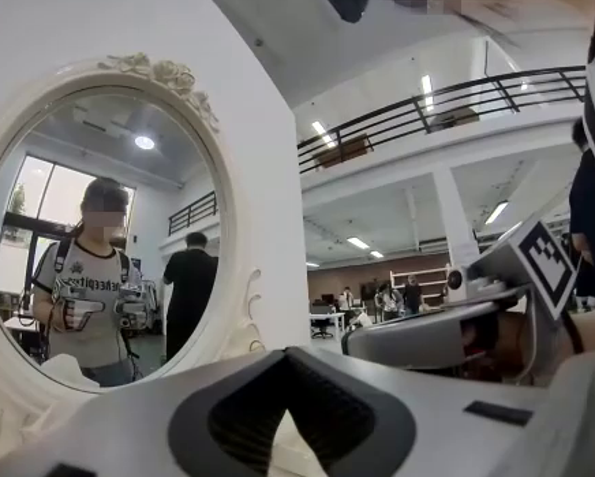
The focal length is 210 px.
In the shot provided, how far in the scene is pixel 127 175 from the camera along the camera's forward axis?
307mm

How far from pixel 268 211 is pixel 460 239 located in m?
2.121

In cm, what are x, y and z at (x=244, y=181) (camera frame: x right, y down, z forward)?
(-13.6, -15.4, 52.5)

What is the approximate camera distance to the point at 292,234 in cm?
72.7

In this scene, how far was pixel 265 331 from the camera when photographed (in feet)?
1.614

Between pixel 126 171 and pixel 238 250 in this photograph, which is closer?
pixel 126 171

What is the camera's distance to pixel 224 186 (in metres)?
0.462

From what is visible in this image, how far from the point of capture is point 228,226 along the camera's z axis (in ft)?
1.500

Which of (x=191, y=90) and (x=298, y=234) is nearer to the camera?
(x=191, y=90)

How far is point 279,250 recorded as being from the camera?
620 millimetres

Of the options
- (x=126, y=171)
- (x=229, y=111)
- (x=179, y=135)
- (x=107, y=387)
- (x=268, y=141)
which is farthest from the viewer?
(x=268, y=141)

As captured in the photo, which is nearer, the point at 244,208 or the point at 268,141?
the point at 244,208

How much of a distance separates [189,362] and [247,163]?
50.7 centimetres

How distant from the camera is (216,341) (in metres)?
0.354

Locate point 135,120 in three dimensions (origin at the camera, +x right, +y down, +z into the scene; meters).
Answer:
(-0.313, -0.243, 0.310)

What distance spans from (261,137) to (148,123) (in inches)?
15.01

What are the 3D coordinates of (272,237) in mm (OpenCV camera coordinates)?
(-73, -4, 599)

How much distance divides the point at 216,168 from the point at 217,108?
6.99 inches

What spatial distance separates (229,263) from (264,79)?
822 mm

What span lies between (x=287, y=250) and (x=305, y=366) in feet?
1.910

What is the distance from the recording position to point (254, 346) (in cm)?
44.8

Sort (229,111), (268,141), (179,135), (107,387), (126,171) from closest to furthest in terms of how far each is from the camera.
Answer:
1. (107,387)
2. (126,171)
3. (179,135)
4. (229,111)
5. (268,141)

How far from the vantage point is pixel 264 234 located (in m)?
0.564
